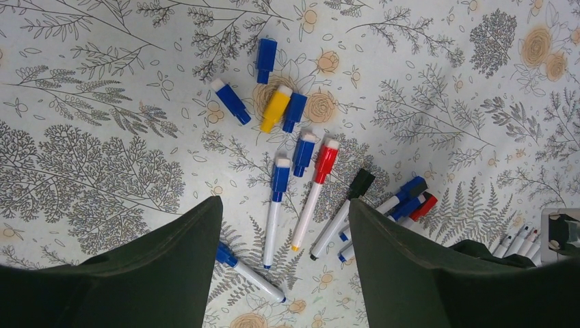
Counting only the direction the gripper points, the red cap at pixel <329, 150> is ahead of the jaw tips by ninety-eight millimetres.
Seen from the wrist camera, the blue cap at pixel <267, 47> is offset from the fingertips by seventeen millimetres left.
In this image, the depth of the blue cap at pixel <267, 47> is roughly two hundred twenty-five millimetres.
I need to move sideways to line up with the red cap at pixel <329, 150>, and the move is thirty-six millimetres right.
